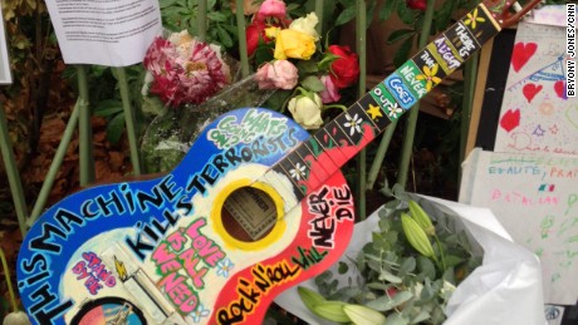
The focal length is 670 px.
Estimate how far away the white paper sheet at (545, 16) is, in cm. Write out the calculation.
Edges: (524, 18), (566, 18)
True size ≈ 6.5 cm
Apparent size = 566 − 524 = 42 px
Depth = focal length × true size / apparent size = 670 × 6.5 / 42 = 103.7 cm
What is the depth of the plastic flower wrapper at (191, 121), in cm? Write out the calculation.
Edges: (140, 157), (254, 77)
True size ≈ 22.6 cm
Apparent size = √((254 − 140)² + (157 − 77)²) = 139 px
Depth = focal length × true size / apparent size = 670 × 22.6 / 139 = 108.9 cm
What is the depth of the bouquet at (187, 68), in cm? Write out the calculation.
Edges: (144, 66), (229, 66)
True size ≈ 13.5 cm
Apparent size = 229 − 144 = 85 px
Depth = focal length × true size / apparent size = 670 × 13.5 / 85 = 106.4 cm
